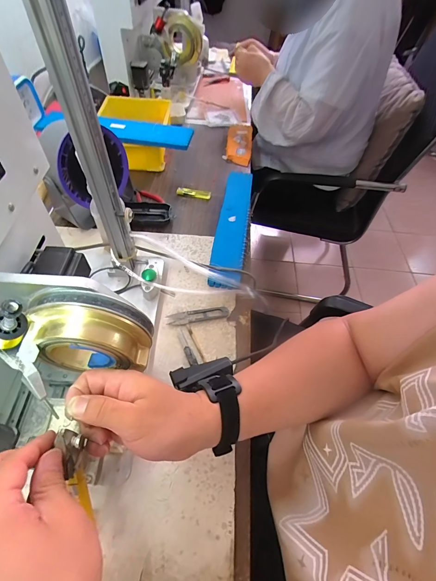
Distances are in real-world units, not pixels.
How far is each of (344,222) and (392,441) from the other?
911 millimetres

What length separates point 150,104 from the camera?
2.417 feet

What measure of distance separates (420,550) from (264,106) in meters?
0.876

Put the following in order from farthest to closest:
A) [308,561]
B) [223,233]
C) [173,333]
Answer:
[223,233], [173,333], [308,561]

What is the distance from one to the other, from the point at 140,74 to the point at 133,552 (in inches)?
38.38

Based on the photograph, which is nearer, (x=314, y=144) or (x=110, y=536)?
(x=110, y=536)

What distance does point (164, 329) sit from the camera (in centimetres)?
46.5

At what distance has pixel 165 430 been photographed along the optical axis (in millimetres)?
247

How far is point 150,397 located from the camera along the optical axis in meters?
0.257

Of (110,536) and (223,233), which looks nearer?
(110,536)

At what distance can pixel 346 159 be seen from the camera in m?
0.884

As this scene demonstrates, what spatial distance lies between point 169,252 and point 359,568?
45.6 centimetres

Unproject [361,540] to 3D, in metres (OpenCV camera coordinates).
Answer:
(0.121, 0.210, 0.241)

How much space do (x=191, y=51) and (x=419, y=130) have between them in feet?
2.328

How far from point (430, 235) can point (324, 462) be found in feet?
5.790

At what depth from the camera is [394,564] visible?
209mm

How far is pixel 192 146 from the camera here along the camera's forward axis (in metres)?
0.759

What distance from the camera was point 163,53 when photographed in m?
0.787

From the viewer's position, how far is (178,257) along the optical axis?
20.54 inches

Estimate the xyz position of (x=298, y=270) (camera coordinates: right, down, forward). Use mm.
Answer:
(407, -102, 1454)

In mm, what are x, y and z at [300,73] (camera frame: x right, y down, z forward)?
(200, -529, 700)

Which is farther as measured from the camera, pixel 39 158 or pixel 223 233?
pixel 223 233

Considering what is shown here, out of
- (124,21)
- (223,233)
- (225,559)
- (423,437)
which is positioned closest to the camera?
(423,437)
